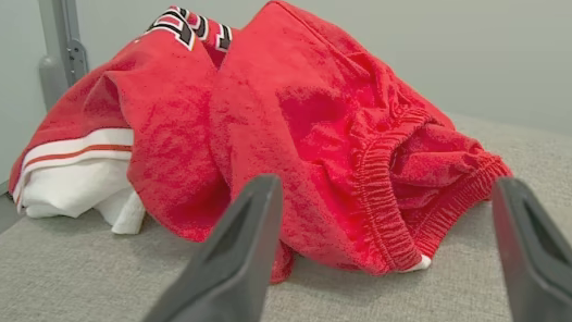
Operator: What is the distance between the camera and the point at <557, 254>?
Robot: Looks like 7.9 centimeters.
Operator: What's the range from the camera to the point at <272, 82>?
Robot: 28.6 centimeters or so.
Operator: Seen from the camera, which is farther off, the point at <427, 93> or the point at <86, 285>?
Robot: My answer is the point at <427, 93>.
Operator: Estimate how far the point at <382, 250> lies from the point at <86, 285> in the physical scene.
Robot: About 15.6 centimeters.
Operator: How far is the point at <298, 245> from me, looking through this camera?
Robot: Roughly 27.1 centimeters from the viewpoint.
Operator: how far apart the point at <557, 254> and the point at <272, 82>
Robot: Just about 22.0 centimeters.
